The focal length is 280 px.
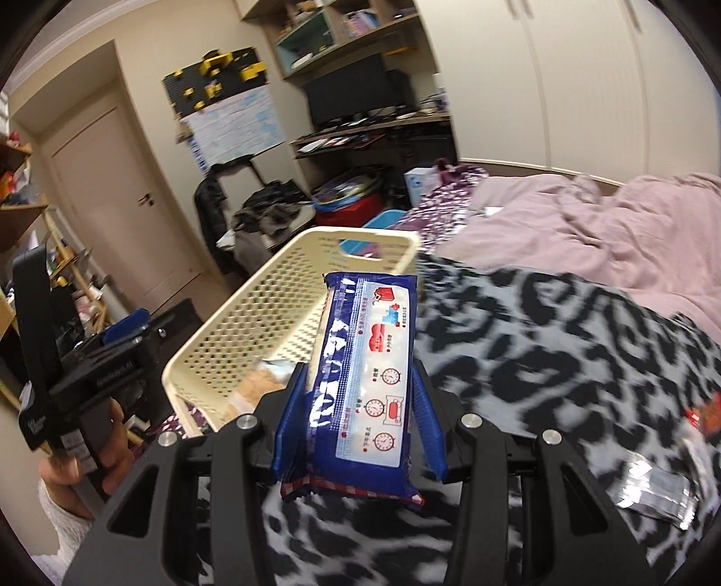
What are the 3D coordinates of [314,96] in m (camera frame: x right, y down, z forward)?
(-0.352, -1.557, 1.720)

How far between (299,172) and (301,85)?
83.9 centimetres

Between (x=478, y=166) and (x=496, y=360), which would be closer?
(x=496, y=360)

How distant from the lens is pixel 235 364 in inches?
13.18

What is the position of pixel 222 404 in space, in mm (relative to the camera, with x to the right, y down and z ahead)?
(-185, 145, 323)

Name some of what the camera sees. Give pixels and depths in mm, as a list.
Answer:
- blue biscuit packet (365, 388): 105 mm
- basket (271, 316): 367 mm

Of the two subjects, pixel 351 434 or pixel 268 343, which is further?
pixel 268 343

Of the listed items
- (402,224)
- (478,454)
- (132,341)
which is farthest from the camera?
(402,224)

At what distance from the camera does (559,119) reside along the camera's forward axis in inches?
27.31

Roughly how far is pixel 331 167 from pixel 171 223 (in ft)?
5.515

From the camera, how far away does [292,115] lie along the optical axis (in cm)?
194.1

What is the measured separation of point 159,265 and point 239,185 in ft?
4.741

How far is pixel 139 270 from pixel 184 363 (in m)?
2.717

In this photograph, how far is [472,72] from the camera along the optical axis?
0.802 m

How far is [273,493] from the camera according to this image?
0.168 meters

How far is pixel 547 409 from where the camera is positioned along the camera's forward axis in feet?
0.516

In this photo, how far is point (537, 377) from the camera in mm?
180

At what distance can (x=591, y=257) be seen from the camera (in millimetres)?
415
